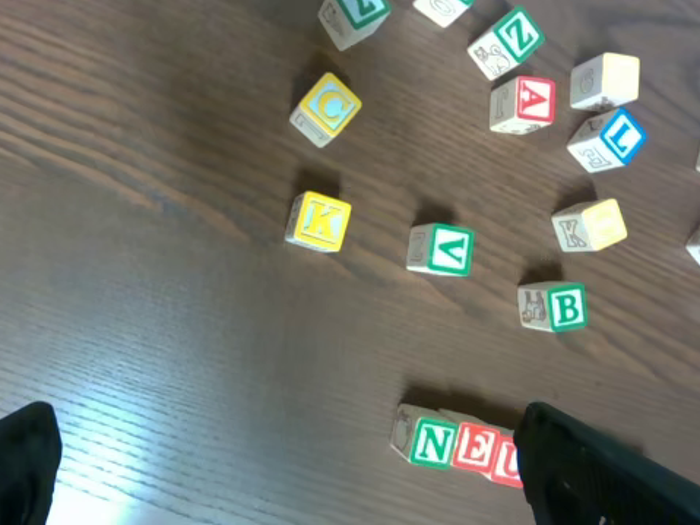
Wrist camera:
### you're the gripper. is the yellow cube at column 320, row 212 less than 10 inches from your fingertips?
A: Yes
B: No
A: Yes

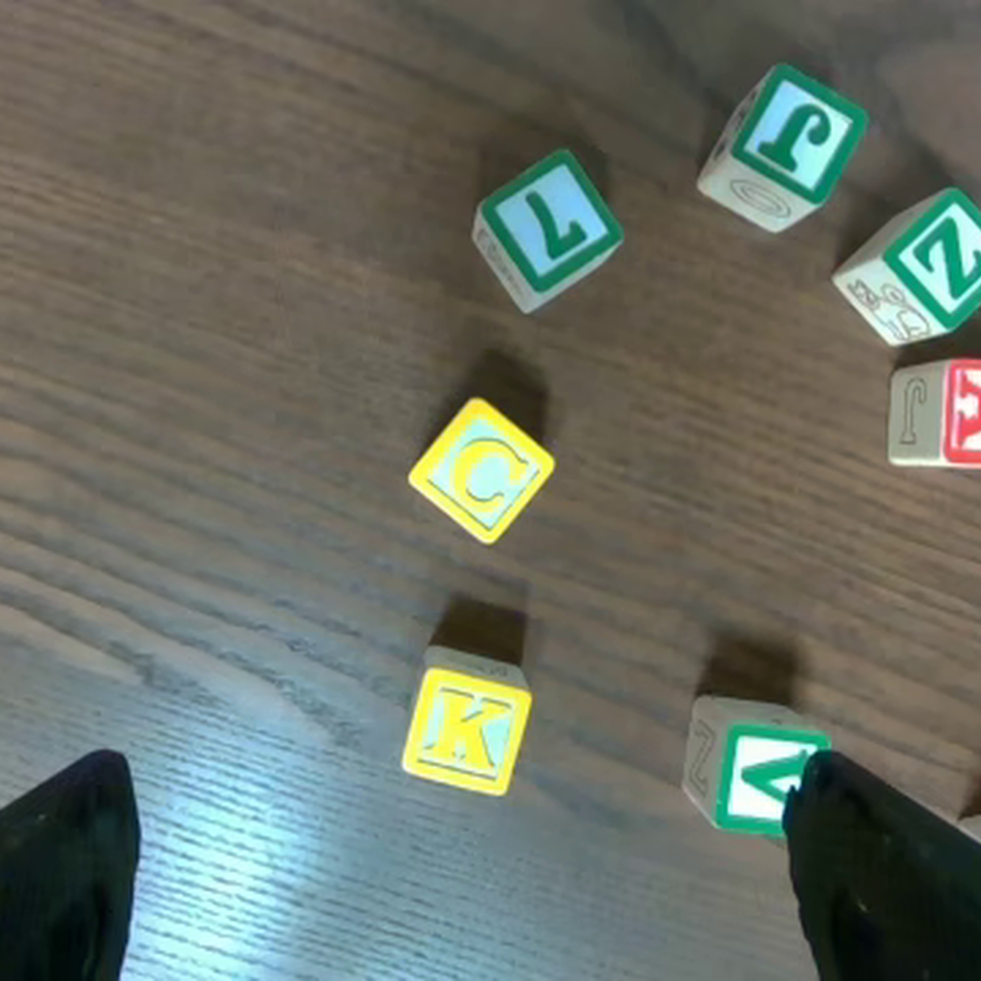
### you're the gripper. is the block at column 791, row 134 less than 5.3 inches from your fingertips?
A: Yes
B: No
B: No

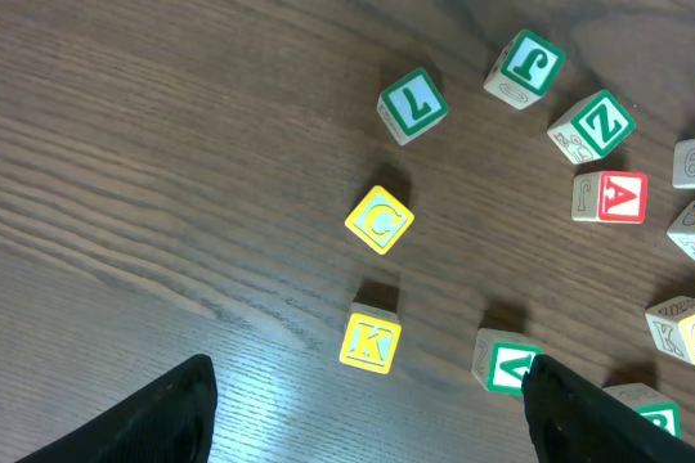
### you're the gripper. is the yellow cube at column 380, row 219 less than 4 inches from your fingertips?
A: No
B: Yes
A: No

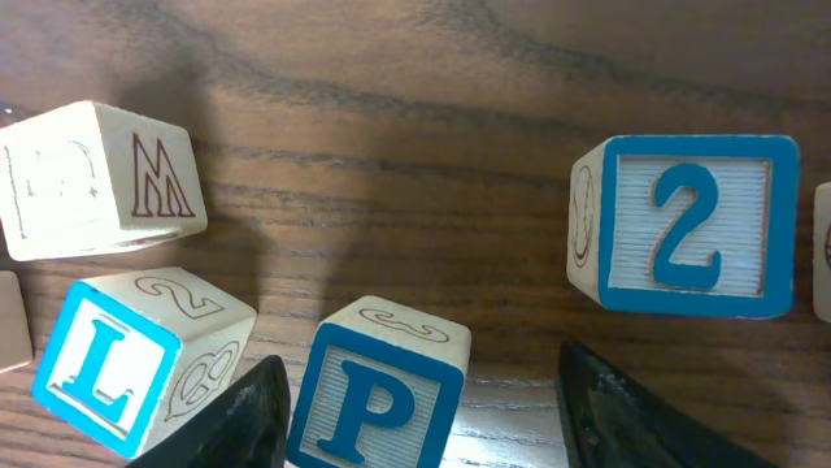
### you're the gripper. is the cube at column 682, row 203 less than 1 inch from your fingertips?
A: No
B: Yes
A: No

